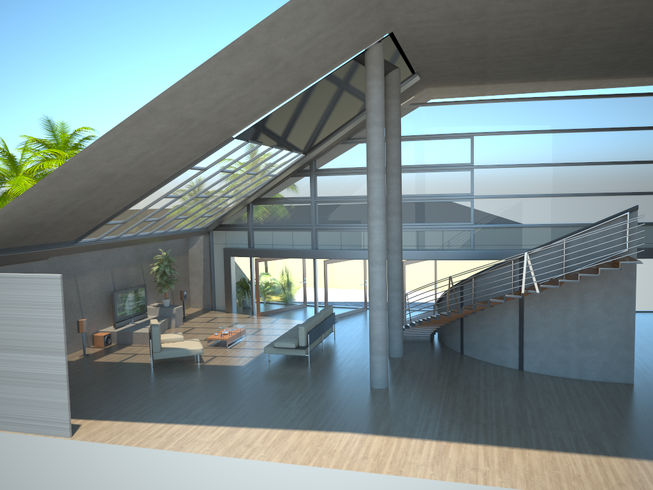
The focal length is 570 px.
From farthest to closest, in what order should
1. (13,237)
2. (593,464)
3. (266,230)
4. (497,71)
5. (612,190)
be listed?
(266,230) → (612,190) → (497,71) → (13,237) → (593,464)

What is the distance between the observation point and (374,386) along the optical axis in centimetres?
1164

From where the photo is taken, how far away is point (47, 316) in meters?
9.40

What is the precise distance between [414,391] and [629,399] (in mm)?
4035

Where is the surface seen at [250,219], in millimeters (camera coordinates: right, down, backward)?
(-2601, -882, -19306)

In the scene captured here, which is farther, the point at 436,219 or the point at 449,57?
the point at 436,219

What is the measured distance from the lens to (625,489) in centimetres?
745

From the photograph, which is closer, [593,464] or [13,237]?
[593,464]

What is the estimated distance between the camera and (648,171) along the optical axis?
16.4 m

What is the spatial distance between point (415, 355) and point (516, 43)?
751cm

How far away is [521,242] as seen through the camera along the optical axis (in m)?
16.9

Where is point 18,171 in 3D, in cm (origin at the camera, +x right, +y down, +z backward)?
(-1037, -248, -1906)

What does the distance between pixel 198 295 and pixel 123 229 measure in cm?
678

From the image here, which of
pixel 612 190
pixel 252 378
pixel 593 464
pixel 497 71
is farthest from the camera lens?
pixel 612 190

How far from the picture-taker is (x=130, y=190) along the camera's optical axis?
11.9 m

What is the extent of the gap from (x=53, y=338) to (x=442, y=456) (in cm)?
655

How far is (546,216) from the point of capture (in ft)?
55.0

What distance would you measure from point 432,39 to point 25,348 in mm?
9633

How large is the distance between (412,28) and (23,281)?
8.34m

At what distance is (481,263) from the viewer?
32750 mm

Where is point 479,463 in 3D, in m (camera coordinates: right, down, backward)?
(2.23, 3.19, -8.27)

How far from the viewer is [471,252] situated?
16859mm

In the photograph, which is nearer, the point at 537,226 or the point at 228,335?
the point at 228,335
